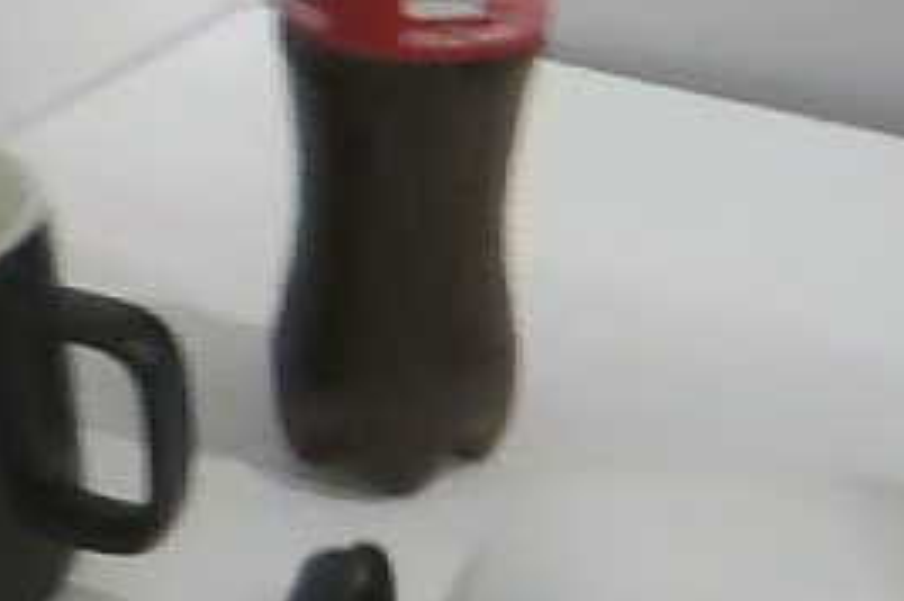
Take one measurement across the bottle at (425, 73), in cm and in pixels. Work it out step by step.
Actual size ≈ 5.2 cm
Opposite edges: (290, 74), (526, 73)
Size in the image = √((526 - 290)² + (74 - 73)²) = 236 px
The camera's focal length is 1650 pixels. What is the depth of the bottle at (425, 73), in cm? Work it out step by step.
Depth = focal length · actual size / size in the image = 1650 · 5.2 / 236 = 36.4 cm
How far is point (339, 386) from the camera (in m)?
0.392
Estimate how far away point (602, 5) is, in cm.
67.4
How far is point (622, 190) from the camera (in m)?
0.565
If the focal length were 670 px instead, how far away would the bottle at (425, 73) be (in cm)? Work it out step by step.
Depth = focal length · actual size / size in the image = 670 · 5.2 / 236 = 14.8 cm
